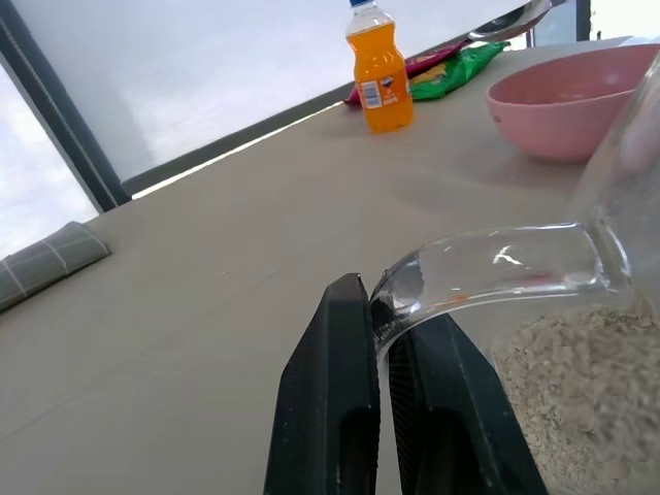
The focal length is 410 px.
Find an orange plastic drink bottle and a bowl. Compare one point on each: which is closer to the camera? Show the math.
Orange plastic drink bottle: at (382, 79), depth ≈ 46.2 cm
Bowl: at (567, 126), depth ≈ 25.9 cm
Depths: 25.9 < 46.2
Closer to the camera: bowl
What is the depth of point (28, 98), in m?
0.631
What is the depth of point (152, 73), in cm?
68.8
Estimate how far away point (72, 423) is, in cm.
21.7
